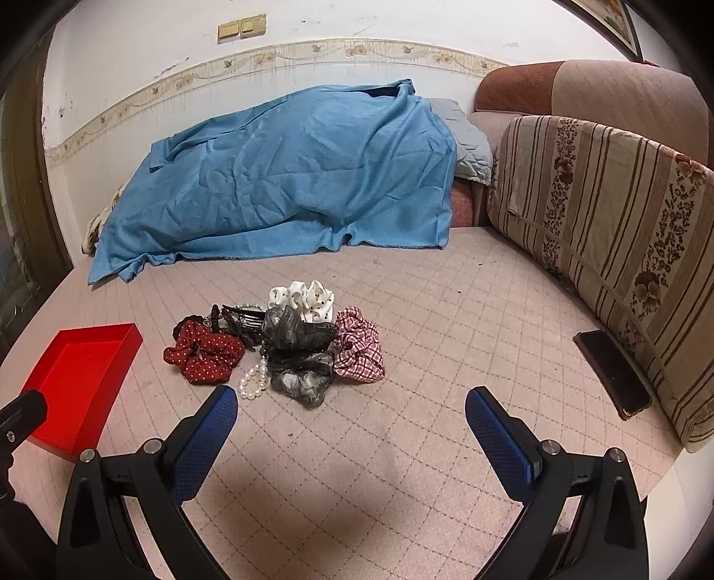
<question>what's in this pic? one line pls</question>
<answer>A gripper's view of a pile of hair accessories on a quilted beige surface, with a red tray, a phone and a blue cloth around it.</answer>
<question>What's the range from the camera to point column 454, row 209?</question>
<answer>Around 25.3 inches</answer>
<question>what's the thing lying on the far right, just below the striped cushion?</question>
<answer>It's a dark smartphone.</answer>
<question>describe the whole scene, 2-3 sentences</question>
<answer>Scrunchies and other hair accessories are piled on a beige surface with a diamond pattern, with an open red tray on the left and a dark phone on the right. A blue cloth is draped over something along the back wall, and a striped, floral cushion leans on the right. Two black gripper fingers with blue pads reach in from the bottom.</answer>
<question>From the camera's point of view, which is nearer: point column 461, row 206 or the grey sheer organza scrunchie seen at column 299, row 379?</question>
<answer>The grey sheer organza scrunchie seen at column 299, row 379</answer>
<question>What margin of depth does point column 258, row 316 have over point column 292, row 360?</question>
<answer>Around 2.9 inches</answer>
